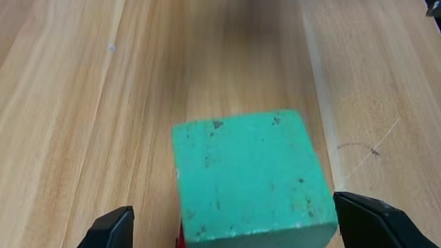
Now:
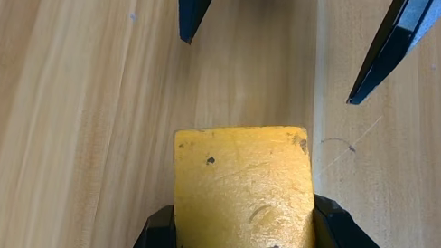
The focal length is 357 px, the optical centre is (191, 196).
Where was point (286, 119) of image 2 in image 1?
hidden
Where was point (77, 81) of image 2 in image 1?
[46, 109]
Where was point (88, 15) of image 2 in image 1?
[63, 50]
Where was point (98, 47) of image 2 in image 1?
[73, 76]
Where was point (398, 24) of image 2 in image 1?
moved
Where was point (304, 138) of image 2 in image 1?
moved
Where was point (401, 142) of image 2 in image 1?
[431, 142]
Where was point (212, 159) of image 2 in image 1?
moved
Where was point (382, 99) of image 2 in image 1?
[395, 102]
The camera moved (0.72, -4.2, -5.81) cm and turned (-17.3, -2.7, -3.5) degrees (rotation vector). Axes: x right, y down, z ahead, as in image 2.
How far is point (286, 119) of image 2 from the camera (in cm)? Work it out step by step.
Match in image 1: hidden, so can't triangulate
Depth ≈ 24.1 cm
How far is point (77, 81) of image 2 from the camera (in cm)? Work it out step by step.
Match in image 1: (46, 109)
Lens distortion: small
With the camera's turn undone = (46, 109) rotated by (17.3, 2.7, 3.5) degrees = (57, -25)
Disparity in y = -25 − 81 = -106 px
Pixels from centre = -25 − 196 = -221 px
Depth = (focal length × move down − pixels from centre × move ahead) / disparity = (357 × (-4.2) − (-221) × (-5.81)) / (-106) = (-1499.4 − 1284.01) / (-106) = -2783.41 / (-106) = 26.3 cm
